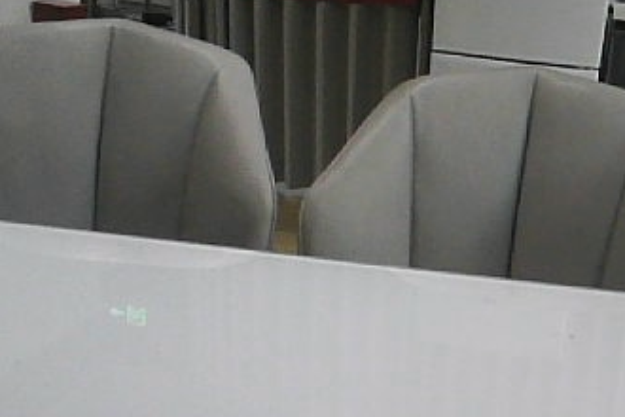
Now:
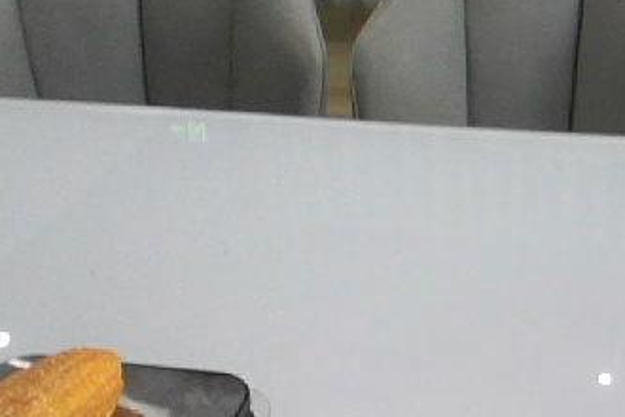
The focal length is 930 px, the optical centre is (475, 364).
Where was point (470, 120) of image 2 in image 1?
[411, 266]
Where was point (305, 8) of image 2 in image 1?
[261, 161]
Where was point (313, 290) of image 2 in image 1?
[245, 389]
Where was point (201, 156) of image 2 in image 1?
[143, 272]
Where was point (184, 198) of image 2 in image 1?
[121, 305]
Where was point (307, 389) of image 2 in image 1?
out of view
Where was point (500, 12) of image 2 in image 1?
[445, 178]
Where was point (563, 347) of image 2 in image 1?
out of view
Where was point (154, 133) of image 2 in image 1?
[98, 251]
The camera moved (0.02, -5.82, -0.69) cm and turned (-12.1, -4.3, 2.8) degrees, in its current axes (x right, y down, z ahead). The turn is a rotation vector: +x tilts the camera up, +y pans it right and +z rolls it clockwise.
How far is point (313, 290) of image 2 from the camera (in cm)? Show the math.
In image 1: (245, 389)
Lens distortion: small
With the camera's turn undone = (245, 389) rotated by (12.1, 4.3, -2.8) degrees = (312, 201)
Disparity in y = 201 − 290 = -89 px
Pixels from centre = 201 − 364 = -163 px
Depth = (focal length × move down − pixels from centre × move ahead) ÷ disparity = (930 × (-5.82) − (-163) × (-0.69)) ÷ (-89) = (-5412.6 − 112.47) ÷ (-89) = -5525.07 ÷ (-89) = 62.1 cm
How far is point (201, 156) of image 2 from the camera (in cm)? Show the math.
In image 1: (143, 272)
Lens distortion: small
With the camera's turn undone = (143, 272) rotated by (12.1, 4.3, -2.8) degrees = (199, 86)
Disparity in y = 86 − 156 = -70 px
Pixels from centre = 86 − 364 = -278 px
Depth = (focal length × move down − pixels from centre × move ahead) ÷ disparity = (930 × (-5.82) − (-278) × (-0.69)) ÷ (-70) = (-5412.6 − 191.82) ÷ (-70) = -5604.42 ÷ (-70) = 80.1 cm
